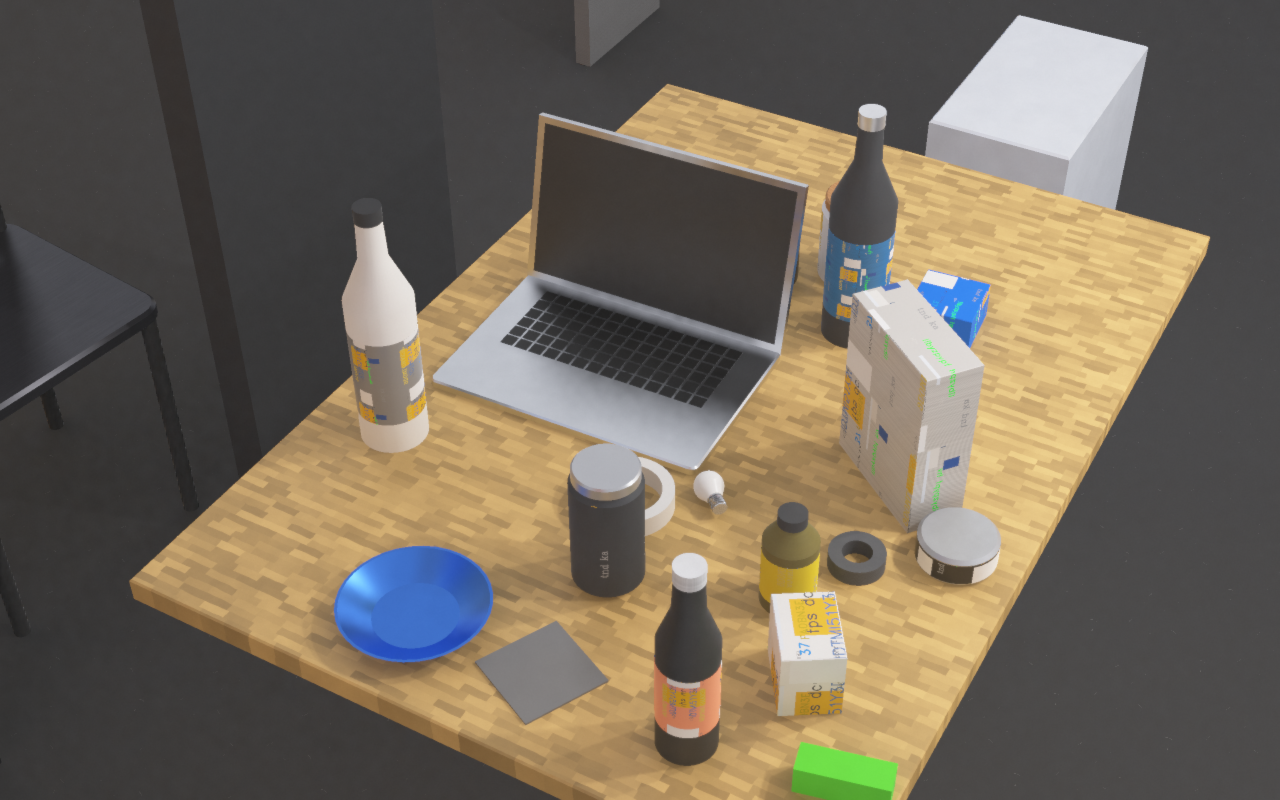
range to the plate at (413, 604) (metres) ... 1.76
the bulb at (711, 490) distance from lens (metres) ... 1.85
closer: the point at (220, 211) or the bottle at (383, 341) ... bottle at (383, 341)
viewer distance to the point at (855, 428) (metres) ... 1.89
